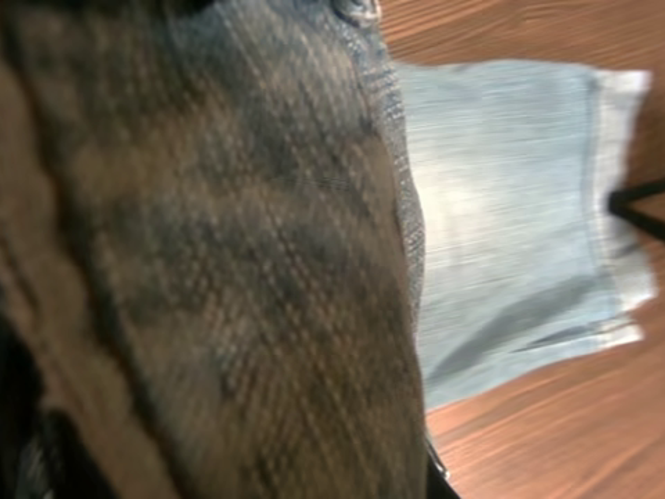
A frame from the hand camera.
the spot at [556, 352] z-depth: 35.7 cm.
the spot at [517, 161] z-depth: 34.1 cm.
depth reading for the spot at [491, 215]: 34.0 cm.
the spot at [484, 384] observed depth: 34.7 cm.
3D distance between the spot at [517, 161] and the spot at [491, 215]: 4.7 cm.
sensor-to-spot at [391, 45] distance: 31.8 cm.
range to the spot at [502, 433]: 35.2 cm.
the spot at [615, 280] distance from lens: 36.3 cm.
